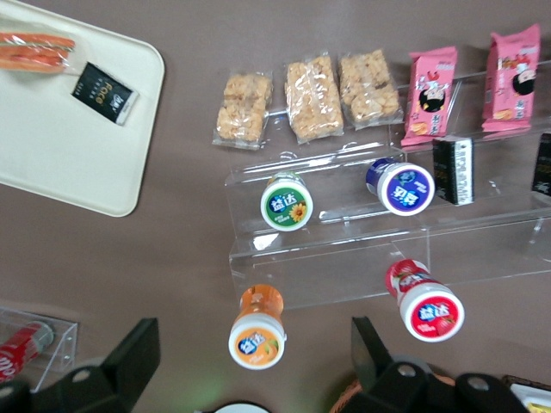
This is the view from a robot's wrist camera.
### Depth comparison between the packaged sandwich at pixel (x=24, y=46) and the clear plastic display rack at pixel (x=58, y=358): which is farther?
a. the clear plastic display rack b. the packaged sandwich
a.

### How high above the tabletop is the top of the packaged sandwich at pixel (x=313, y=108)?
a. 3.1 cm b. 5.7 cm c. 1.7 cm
b.

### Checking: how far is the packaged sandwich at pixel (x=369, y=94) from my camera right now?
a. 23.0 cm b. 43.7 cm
b.

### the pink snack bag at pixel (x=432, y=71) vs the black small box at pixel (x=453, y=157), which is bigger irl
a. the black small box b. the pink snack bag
b.

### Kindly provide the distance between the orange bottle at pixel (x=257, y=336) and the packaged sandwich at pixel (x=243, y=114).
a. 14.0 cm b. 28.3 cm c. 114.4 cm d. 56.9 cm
b.

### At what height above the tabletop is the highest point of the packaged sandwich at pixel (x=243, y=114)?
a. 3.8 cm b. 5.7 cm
b.

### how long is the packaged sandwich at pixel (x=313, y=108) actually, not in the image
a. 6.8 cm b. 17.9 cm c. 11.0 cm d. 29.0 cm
c.

